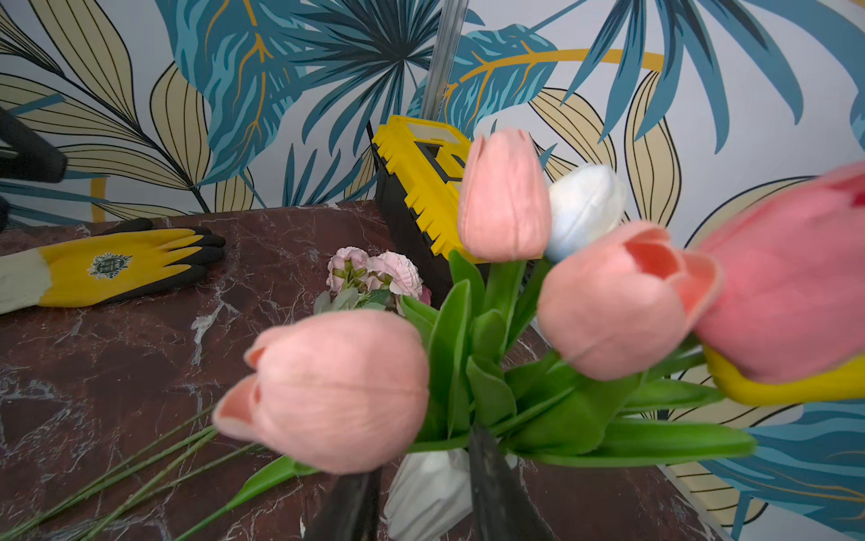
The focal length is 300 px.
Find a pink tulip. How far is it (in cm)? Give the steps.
Pixel: (503, 218)
Opposite edges: (460, 195), (548, 195)
Size in pixels = 548 − 460 = 88 px
True size ≈ 3.0 cm
Depth = focal length × true size / size in pixels = 300 × 3.0 / 88 = 10.2 cm
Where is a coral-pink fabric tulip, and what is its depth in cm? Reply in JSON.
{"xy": [623, 299], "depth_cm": 6.4}
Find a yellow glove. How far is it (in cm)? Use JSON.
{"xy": [109, 267], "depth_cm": 38.1}
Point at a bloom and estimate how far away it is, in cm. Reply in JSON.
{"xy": [587, 196], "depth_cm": 10.2}
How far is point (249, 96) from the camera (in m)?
0.507
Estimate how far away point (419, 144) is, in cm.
50.6
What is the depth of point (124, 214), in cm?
51.7
